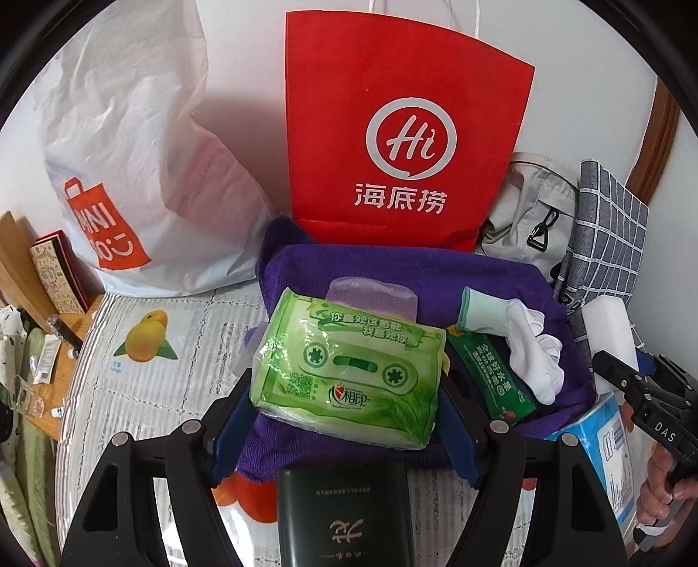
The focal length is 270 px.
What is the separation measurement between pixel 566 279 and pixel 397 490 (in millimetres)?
335

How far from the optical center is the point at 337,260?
0.277 m

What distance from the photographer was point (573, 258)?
244mm

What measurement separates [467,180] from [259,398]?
0.267 metres

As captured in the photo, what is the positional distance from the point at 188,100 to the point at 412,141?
0.623 ft

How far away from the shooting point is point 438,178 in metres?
0.235

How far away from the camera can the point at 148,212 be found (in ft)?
0.487

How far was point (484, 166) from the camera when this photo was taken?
220mm

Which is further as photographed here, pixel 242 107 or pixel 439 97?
pixel 242 107

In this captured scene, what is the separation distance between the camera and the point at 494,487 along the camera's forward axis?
0.048 metres

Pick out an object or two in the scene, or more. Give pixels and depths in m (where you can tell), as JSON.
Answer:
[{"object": "white plastic bag", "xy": [131, 153]}, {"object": "red paper bag", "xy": [393, 131], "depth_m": 0.199}, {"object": "dark box", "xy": [345, 510], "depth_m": 0.117}, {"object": "purple towel", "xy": [493, 275], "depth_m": 0.304}, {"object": "green tissue pack", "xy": [349, 371], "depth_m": 0.099}, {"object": "green sachet", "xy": [493, 380], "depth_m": 0.231}]

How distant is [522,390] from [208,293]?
1.165 ft

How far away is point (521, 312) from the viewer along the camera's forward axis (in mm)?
241

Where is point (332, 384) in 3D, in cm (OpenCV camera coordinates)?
(-0.5, 3.1, 9.7)

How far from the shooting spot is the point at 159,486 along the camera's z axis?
14.9cm

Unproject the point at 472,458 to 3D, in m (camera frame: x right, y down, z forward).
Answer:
(0.038, 0.047, 0.064)

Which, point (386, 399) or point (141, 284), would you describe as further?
point (141, 284)

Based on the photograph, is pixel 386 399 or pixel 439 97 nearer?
pixel 386 399
